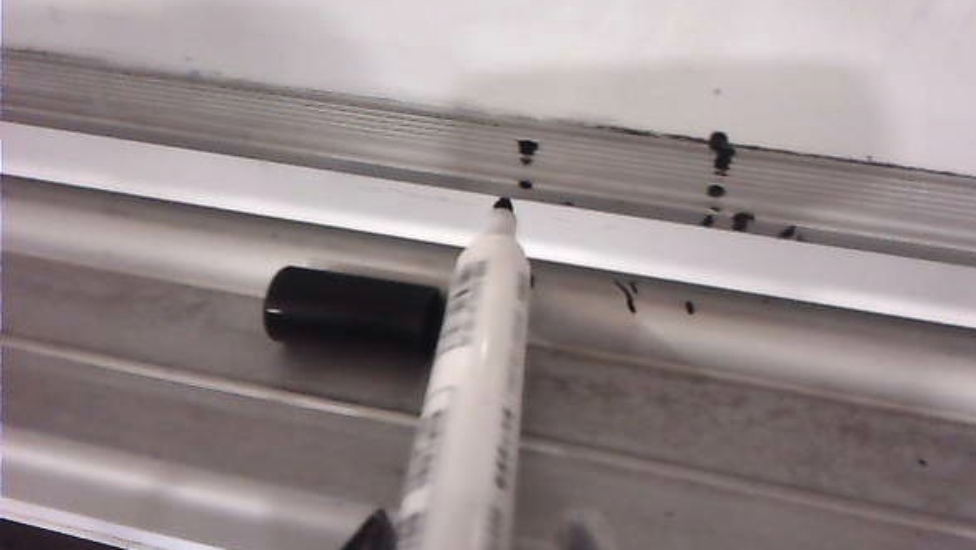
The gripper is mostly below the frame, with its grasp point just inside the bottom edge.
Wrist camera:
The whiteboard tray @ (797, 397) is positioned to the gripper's right.
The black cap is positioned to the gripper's left.
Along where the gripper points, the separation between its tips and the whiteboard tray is 4.2 centimetres.
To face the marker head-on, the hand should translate 0.0 centimetres to the left and 1.2 centimetres up.
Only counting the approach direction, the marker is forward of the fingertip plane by 0.8 centimetres.
